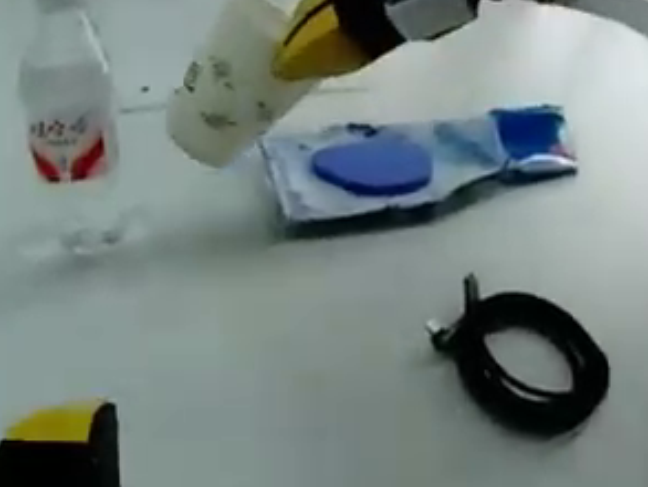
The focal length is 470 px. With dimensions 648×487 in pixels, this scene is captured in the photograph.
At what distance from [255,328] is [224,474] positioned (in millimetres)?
93

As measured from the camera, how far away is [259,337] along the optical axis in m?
0.278

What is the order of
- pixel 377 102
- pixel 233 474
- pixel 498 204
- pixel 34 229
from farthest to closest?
pixel 377 102, pixel 498 204, pixel 34 229, pixel 233 474

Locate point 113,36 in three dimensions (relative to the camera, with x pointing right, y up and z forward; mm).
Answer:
(-300, 265, 553)

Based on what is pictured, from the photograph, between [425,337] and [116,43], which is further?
[116,43]

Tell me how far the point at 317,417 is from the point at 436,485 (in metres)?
0.073

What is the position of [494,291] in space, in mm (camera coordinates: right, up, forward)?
(119, -35, 316)

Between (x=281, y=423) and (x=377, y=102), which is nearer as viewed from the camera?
(x=281, y=423)

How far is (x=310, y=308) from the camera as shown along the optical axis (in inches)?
11.62

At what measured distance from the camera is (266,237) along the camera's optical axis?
333mm

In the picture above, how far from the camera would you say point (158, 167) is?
0.376 m

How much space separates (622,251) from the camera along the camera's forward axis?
1.169ft

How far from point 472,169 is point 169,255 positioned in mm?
263

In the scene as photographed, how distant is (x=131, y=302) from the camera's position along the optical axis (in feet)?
0.932

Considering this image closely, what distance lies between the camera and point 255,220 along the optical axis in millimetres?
344

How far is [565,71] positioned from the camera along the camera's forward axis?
2.117 ft

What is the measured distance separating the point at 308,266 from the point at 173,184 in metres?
0.133

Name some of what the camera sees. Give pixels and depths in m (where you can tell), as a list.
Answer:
- water bottle [67, 109]
- paper cup [228, 76]: 0.245 m
- blue packets [410, 158]: 0.389 m
- coiled black cable [527, 359]
- white bench [277, 357]: 0.270 m
